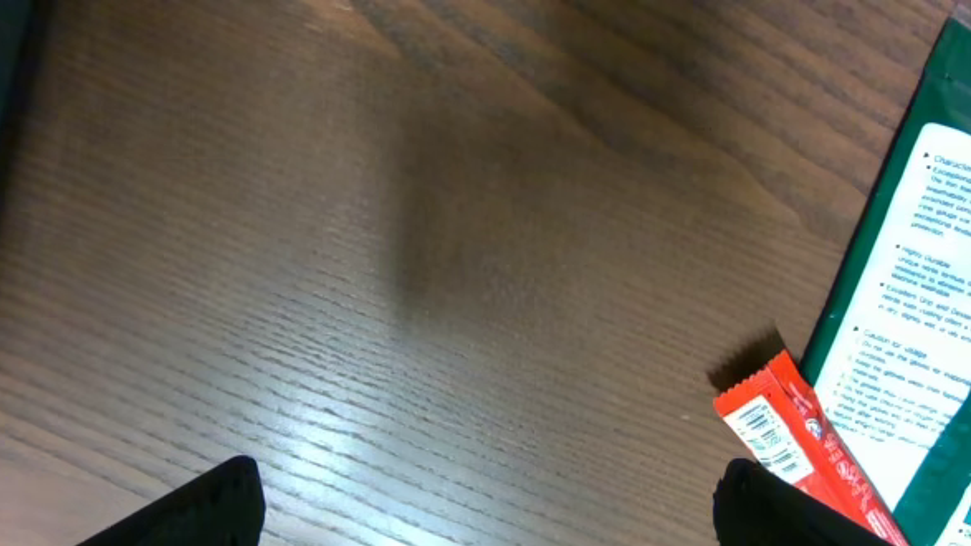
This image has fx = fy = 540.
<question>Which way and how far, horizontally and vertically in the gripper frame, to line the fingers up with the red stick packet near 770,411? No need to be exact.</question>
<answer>Right by 10 cm, then down by 5 cm.</answer>
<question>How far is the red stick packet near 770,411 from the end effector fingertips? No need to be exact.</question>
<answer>Approximately 14 cm.</answer>
